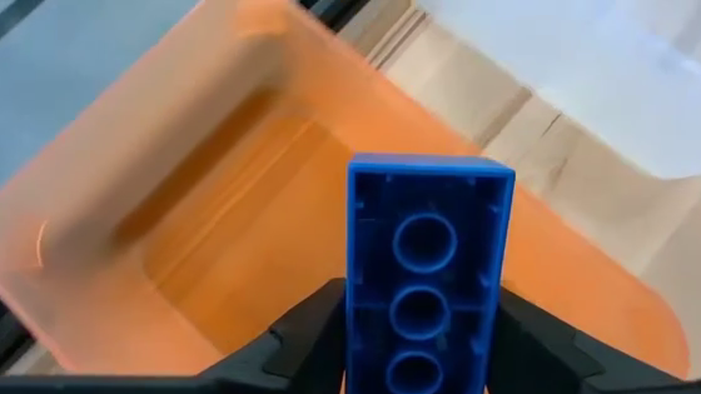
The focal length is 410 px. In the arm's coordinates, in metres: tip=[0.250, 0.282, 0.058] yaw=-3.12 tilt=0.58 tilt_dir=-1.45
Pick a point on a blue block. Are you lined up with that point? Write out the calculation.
Blue block: at (427, 294)
Where the gripper would land: (415, 299)
Error right in the picture: about 0.002 m
Error up in the picture: about 0.000 m
Picture right, in the arm's axes = (cos(yaw), sin(yaw)) = (cos(-3.12), sin(-3.12)) = (-1.000, -0.022)
Picture up, in the arm's axes = (-sin(yaw), cos(yaw)) = (0.022, -1.000)
Move = error right * picture right + error up * picture up = 0.002 * (-1.000, -0.022) + 0.000 * (0.022, -1.000) = (-0.002, 0.000) m
Goal = tip + move = (0.250, 0.282) + (-0.002, 0.000) = (0.248, 0.282) m
Distance to move = sqrt((-0.002)^2 + 0.000^2) = 0.002 m
Lined up (within 0.02 m)? 0.002 < 0.02, so yes
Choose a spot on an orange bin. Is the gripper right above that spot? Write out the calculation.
Orange bin: at (175, 214)
Where the gripper would land: (415, 299)
Error right in the picture: about -0.109 m
Error up in the picture: about 0.042 m
Picture right, in the arm's axes = (cos(yaw), sin(yaw)) = (cos(-3.12), sin(-3.12)) = (-1.000, -0.022)
Picture up, in the arm's axes = (-sin(yaw), cos(yaw)) = (0.022, -1.000)
Move = error right * picture right + error up * picture up = -0.109 * (-1.000, -0.022) + 0.042 * (0.022, -1.000) = (0.110, -0.040) m
Goal = tip + move = (0.250, 0.282) + (0.110, -0.040) = (0.360, 0.242) m
Distance to move = sqrt(0.110^2 + (-0.040)^2) = 0.117 m
Lined up (within 0.02 m)? 0.117 >= 0.02, so no
